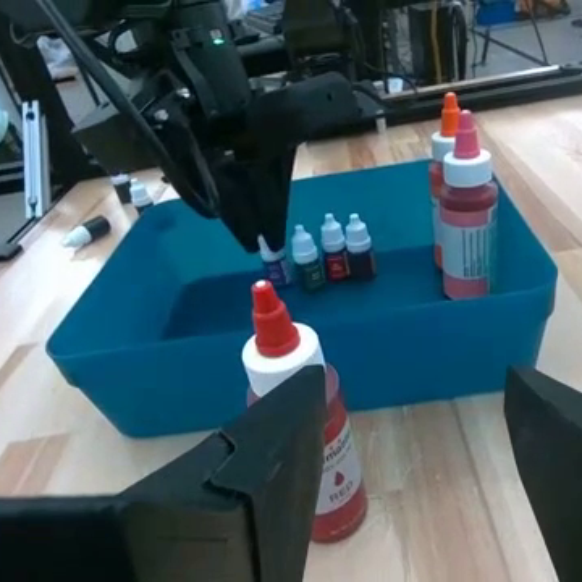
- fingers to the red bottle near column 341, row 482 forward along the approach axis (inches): 3
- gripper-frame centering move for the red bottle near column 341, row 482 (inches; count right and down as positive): [-1, 3]
